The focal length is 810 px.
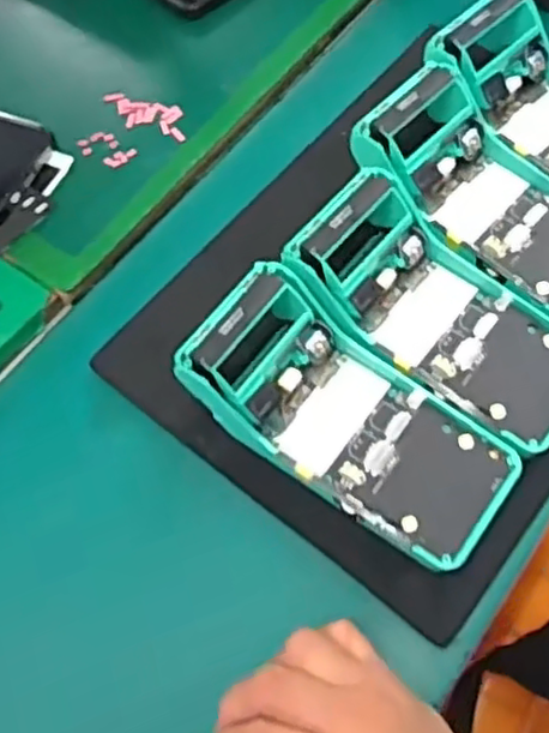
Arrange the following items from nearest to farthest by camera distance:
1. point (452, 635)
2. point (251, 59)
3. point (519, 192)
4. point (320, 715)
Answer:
point (320, 715) → point (452, 635) → point (519, 192) → point (251, 59)

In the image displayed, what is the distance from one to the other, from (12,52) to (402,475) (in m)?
0.406

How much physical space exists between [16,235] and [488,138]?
0.980 feet

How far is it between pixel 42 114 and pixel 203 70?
11.3cm

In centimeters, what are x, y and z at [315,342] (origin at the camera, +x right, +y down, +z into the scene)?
(2.3, -1.3, 43.3)

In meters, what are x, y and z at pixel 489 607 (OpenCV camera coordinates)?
(0.108, 0.121, 0.402)

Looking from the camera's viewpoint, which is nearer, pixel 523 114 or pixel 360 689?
pixel 360 689

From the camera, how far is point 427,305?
18.15 inches

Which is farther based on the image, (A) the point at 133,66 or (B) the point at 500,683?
(B) the point at 500,683

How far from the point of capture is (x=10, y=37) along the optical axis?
0.589 m

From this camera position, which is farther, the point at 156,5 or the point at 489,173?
the point at 156,5

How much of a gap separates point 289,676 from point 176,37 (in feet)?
1.452

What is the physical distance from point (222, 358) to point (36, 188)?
0.211 metres

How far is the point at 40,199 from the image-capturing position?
0.526 m

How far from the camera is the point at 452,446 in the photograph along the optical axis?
417 mm

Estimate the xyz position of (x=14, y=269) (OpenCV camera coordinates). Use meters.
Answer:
(-0.156, -0.059, 0.505)

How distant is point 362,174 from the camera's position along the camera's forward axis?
17.36 inches

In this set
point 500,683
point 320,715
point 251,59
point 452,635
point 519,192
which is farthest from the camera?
point 500,683

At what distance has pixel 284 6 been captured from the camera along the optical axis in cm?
59.0

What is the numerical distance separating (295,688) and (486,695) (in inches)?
13.92

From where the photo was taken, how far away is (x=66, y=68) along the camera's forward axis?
0.568 m

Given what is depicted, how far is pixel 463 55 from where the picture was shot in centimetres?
47.8

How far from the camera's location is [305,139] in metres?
0.540
